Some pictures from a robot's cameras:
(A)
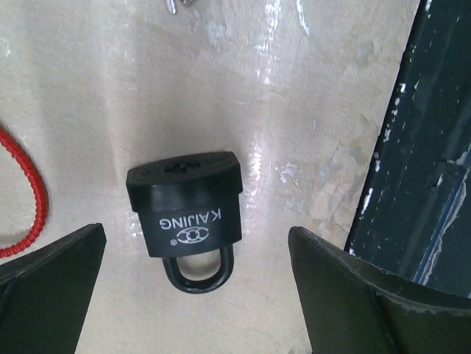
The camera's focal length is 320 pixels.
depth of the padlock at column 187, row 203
approximately 153mm

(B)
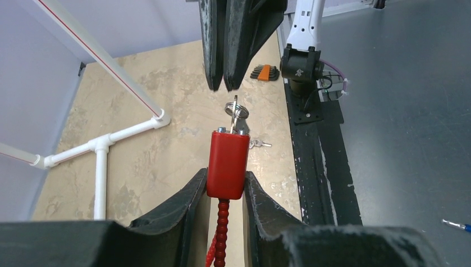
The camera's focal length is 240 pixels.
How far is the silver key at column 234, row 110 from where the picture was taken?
approximately 124mm

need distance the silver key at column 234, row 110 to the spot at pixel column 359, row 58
approximately 624mm

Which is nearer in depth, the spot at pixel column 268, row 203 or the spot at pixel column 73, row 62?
the spot at pixel column 268, row 203

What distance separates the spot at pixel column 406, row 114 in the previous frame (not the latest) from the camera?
approximately 189mm

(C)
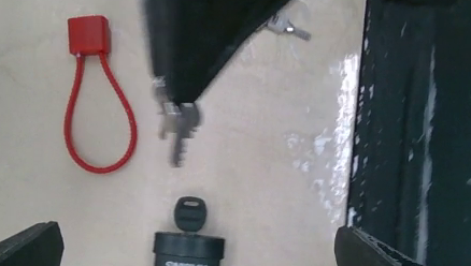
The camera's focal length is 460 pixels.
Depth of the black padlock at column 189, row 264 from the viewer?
approximately 355mm

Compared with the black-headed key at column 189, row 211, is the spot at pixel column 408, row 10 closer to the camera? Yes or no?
no

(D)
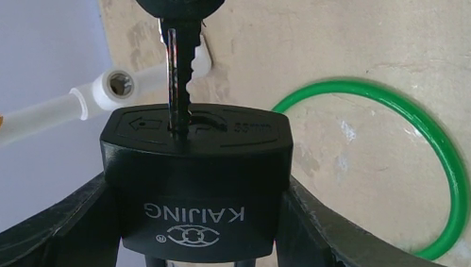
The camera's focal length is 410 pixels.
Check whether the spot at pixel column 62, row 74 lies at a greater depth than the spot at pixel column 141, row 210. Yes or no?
yes

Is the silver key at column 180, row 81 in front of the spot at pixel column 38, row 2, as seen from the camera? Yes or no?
yes

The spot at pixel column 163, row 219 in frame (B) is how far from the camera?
approximately 75mm

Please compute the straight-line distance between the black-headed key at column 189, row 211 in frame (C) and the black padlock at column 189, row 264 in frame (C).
approximately 42mm

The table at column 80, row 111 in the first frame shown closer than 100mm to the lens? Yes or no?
no

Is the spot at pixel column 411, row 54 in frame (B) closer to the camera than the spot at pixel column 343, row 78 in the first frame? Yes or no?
no

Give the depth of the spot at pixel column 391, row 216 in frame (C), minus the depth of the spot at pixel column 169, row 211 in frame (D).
273mm

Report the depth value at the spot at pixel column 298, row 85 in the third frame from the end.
approximately 559mm

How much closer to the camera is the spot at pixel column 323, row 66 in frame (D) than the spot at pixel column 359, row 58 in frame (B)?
241mm

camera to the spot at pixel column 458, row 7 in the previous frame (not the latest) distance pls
approximately 436mm

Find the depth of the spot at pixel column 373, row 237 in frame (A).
approximately 220mm

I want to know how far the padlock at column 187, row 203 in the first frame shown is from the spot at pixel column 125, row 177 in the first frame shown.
approximately 43mm

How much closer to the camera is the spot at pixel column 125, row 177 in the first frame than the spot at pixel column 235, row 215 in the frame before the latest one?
222mm

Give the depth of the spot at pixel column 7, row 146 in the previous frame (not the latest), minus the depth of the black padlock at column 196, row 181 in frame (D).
281mm

